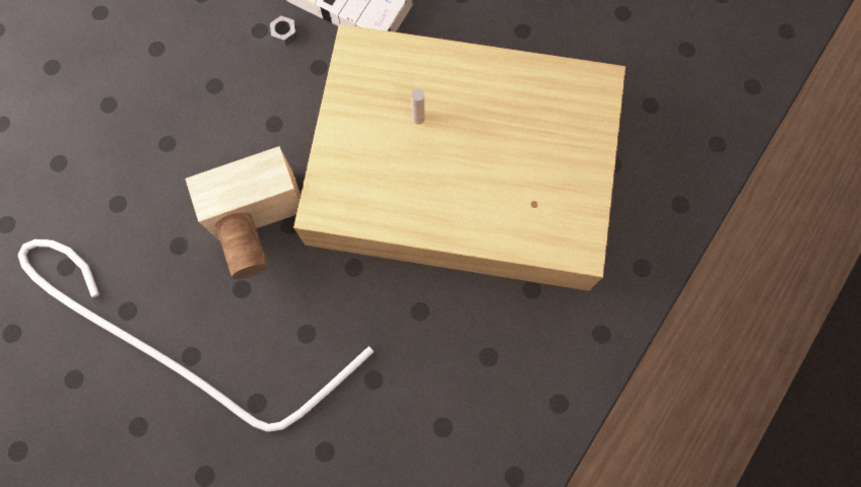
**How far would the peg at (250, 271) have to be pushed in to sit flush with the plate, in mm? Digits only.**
40

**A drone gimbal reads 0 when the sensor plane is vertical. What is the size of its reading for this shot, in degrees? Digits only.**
75

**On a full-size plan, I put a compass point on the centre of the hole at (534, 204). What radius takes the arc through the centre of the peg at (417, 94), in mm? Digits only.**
104

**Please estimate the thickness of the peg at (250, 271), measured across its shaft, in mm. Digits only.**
26

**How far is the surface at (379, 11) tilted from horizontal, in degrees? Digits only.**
0

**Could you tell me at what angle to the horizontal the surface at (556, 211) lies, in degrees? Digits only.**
0

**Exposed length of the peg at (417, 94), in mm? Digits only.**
38

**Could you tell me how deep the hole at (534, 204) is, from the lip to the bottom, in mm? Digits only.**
4

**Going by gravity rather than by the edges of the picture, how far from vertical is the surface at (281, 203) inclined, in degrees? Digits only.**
0

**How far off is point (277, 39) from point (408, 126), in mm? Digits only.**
147

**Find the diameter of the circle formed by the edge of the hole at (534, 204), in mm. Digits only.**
5

